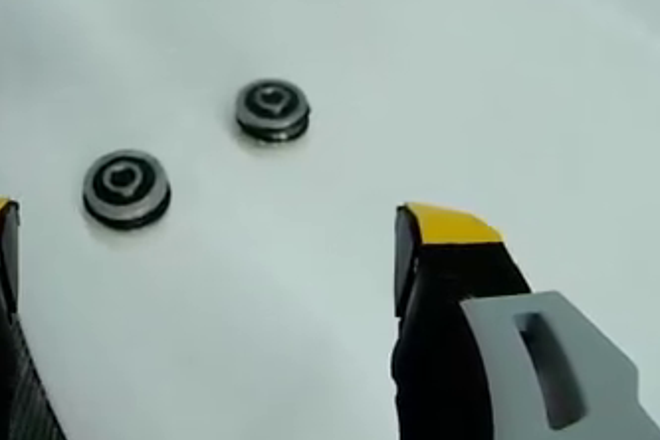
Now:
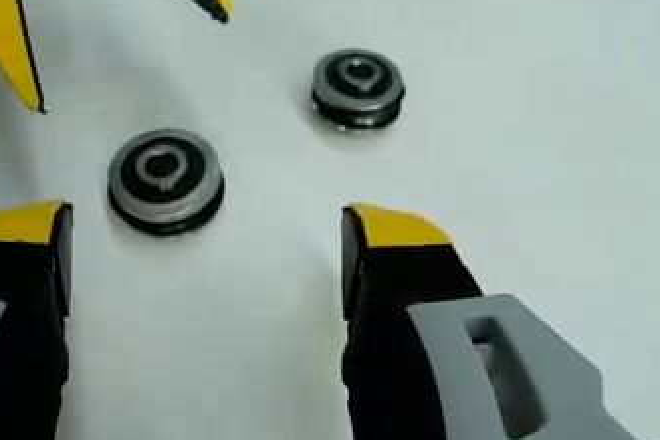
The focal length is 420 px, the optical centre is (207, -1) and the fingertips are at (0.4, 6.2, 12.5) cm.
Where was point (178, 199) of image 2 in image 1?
[136, 201]
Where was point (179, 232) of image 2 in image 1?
[139, 227]
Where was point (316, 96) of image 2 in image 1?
[238, 118]
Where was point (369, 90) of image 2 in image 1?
[280, 112]
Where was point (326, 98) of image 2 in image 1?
[245, 120]
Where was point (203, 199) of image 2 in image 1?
[155, 200]
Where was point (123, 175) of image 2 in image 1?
[95, 185]
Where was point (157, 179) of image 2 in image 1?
[120, 188]
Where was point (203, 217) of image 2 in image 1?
[156, 214]
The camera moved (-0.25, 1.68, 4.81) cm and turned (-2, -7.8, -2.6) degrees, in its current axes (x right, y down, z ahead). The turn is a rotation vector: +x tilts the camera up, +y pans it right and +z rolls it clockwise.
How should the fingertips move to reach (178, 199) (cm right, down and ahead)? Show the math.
In image 1: (136, 201)
Lens distortion: too large to triangulate
Depth by eye ≈ 13.2 cm
Right of the camera ≈ -1.0 cm
Down from the camera ≈ 6.8 cm
From the fingertips = (right, down, depth) − fingertips = (-1.0, 6.8, 13.2) − (0.4, 6.2, 12.5) = (-1.4, 0.6, 0.7) cm
Between the fingers? maybe
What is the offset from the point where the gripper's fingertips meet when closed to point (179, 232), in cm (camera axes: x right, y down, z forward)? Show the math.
In image 1: (139, 227)
Lens distortion: too large to triangulate
Depth by eye ≈ 13.4 cm
Right of the camera ≈ -1.0 cm
Down from the camera ≈ 8.4 cm
From the fingertips = (right, down, depth) − fingertips = (-1.0, 8.4, 13.4) − (0.4, 6.2, 12.5) = (-1.4, 2.2, 0.9) cm
Between the fingers? no
